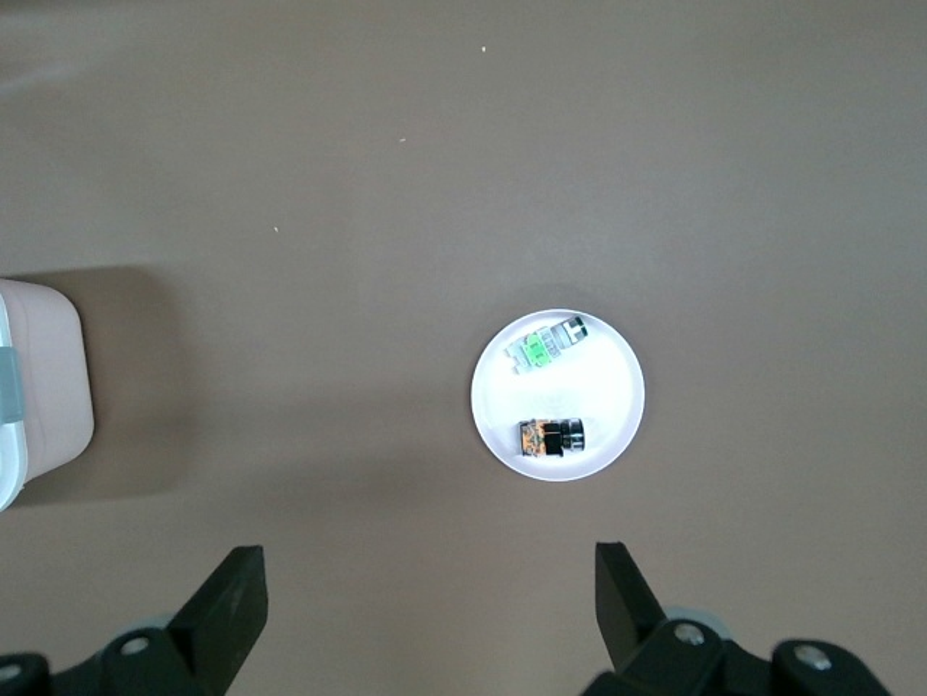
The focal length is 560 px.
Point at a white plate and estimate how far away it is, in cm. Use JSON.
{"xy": [594, 383], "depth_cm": 61.0}
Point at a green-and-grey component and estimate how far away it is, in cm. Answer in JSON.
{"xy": [542, 347], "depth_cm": 58.1}
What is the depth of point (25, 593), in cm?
64.4
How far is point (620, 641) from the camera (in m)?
0.123
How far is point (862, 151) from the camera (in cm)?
58.8
